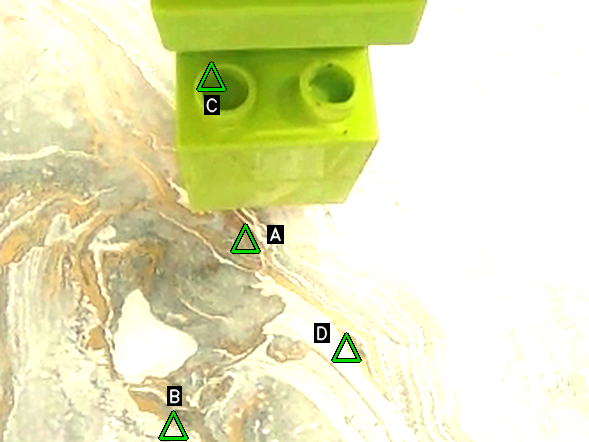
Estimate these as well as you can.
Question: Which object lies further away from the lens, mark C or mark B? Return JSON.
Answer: {"estimate": "mark B"}

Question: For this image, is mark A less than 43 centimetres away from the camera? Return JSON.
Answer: {"estimate": true}

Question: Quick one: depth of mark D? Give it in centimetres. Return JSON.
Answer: {"estimate_cm": 17.5}

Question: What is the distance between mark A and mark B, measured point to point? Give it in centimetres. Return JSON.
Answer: {"estimate_cm": 4.8}

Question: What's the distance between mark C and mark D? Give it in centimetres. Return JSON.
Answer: {"estimate_cm": 9.5}

